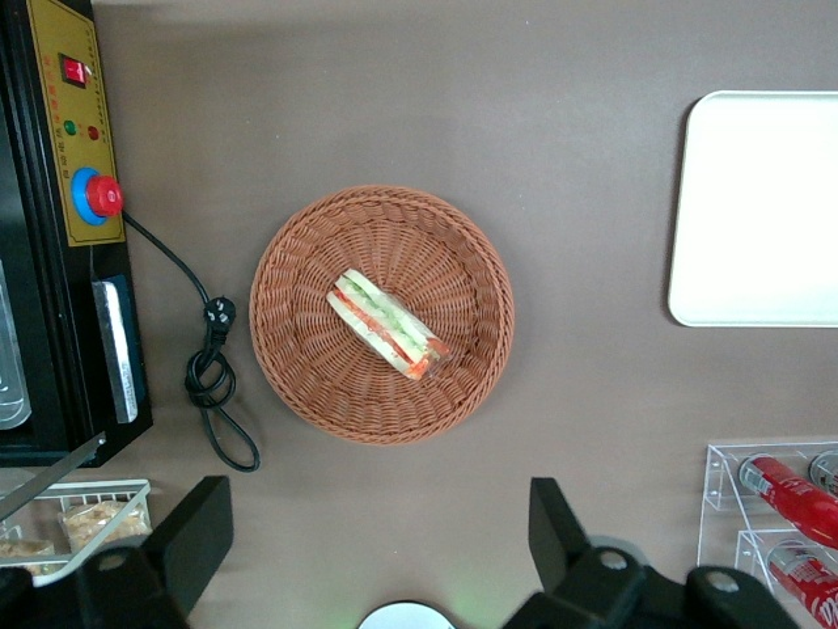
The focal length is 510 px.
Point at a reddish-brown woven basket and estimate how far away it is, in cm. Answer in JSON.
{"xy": [303, 380], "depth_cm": 60.4}
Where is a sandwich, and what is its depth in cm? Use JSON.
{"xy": [385, 325], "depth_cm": 52.6}
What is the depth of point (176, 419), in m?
0.645
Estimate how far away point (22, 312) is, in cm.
46.9
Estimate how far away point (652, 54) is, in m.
0.554
